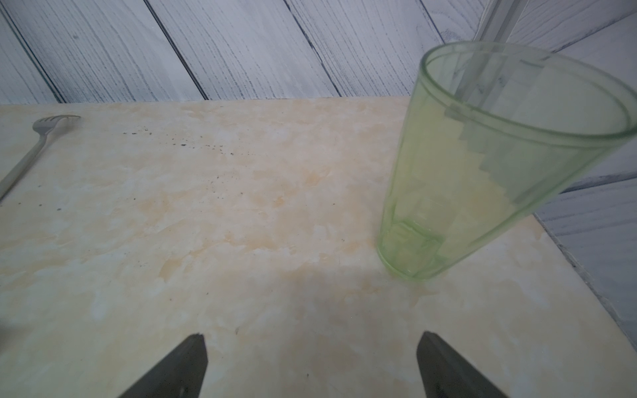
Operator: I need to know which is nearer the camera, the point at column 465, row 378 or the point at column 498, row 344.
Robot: the point at column 465, row 378
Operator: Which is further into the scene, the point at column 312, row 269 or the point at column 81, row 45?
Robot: the point at column 81, row 45
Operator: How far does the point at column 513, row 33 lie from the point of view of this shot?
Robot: ~30.9cm
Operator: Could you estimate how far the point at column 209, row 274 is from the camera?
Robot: ~18.3cm
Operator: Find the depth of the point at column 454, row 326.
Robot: ~16.2cm
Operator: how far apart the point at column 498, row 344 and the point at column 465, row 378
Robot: ~12.9cm
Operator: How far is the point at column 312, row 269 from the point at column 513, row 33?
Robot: ~40.7cm
